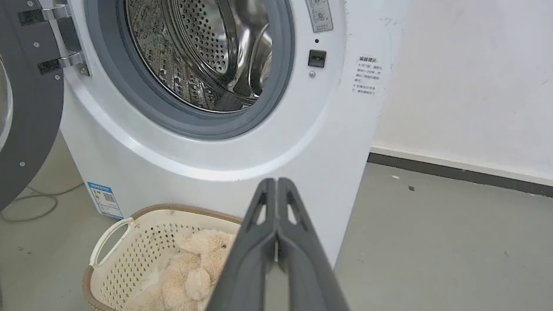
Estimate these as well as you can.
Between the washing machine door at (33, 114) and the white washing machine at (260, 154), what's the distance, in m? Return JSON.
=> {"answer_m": 0.371}
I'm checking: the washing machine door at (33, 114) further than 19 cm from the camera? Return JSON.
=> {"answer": true}
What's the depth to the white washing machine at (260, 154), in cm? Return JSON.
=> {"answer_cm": 51.2}
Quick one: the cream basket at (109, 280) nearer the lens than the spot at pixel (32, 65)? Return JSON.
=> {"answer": false}
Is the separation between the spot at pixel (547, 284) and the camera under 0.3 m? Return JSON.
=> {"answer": false}
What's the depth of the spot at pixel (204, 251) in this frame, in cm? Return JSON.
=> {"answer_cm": 53.5}
